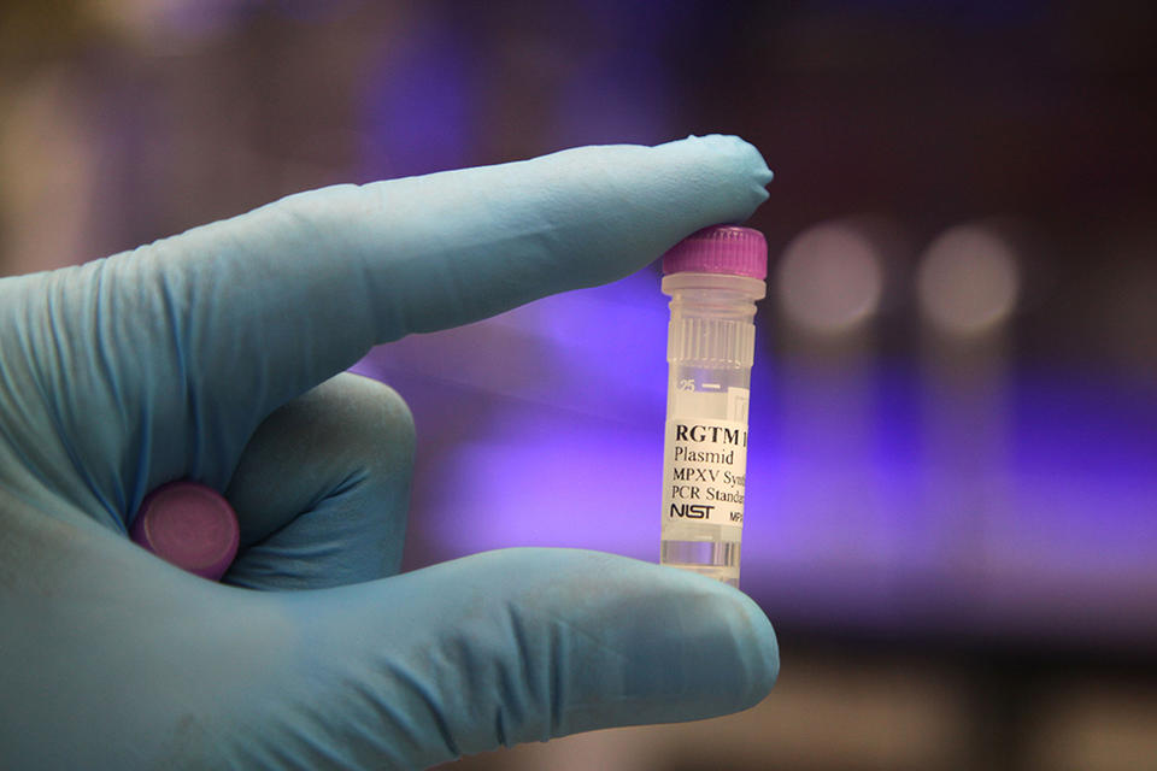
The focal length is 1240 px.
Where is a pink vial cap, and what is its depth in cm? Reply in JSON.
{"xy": [188, 528], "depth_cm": 14.2}
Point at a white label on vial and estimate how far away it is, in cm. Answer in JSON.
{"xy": [705, 471], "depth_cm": 14.7}
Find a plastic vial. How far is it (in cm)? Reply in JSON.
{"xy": [710, 395], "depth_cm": 15.2}
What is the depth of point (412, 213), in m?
0.139
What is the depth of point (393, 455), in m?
0.163
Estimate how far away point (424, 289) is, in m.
0.139
